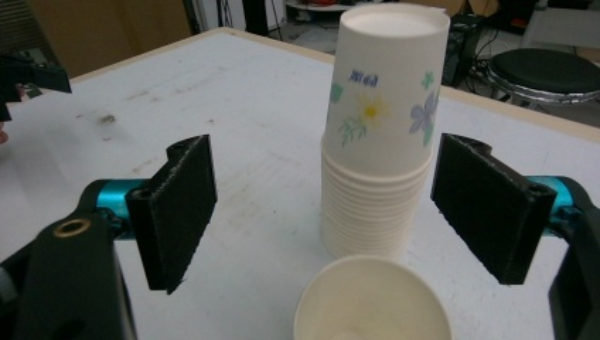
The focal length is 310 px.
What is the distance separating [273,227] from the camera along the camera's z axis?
284 millimetres

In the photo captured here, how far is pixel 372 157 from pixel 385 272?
63 mm

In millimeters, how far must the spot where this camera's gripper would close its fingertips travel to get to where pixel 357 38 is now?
77

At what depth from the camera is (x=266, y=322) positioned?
22.1cm

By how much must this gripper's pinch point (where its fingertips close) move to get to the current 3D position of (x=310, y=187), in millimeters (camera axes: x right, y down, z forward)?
(2, 12, 208)

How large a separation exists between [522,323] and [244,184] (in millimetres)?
259

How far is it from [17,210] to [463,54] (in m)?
1.843

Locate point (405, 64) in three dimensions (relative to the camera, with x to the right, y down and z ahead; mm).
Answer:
(49, -49, 142)

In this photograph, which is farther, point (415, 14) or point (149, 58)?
point (149, 58)

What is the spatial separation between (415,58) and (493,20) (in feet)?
9.523

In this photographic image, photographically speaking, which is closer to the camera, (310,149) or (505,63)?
(310,149)

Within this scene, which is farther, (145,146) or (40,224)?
(145,146)

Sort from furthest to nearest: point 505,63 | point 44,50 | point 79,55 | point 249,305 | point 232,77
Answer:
point 44,50, point 79,55, point 505,63, point 232,77, point 249,305

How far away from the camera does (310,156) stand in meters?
0.357

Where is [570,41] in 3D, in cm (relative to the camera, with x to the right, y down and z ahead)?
(125.3, -59.0, 141.4)

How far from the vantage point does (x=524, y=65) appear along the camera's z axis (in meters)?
0.975

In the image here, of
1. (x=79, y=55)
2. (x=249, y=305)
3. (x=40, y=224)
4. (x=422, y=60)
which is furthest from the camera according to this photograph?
(x=79, y=55)

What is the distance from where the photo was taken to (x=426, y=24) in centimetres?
14.6

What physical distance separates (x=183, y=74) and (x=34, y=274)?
1.814 feet

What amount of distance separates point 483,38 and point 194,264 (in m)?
2.711

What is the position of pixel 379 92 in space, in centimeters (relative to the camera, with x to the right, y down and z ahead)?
(3.9, -3.8, 15.2)

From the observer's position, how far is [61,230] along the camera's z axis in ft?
0.209

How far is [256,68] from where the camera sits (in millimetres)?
548

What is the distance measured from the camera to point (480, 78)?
1814 millimetres

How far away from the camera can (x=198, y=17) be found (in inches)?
78.17

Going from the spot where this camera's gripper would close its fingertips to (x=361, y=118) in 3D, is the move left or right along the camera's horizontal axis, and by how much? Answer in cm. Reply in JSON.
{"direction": "right", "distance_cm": 2.4}

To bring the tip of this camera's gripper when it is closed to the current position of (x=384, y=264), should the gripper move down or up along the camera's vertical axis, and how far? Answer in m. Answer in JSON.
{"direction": "down", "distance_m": 0.044}
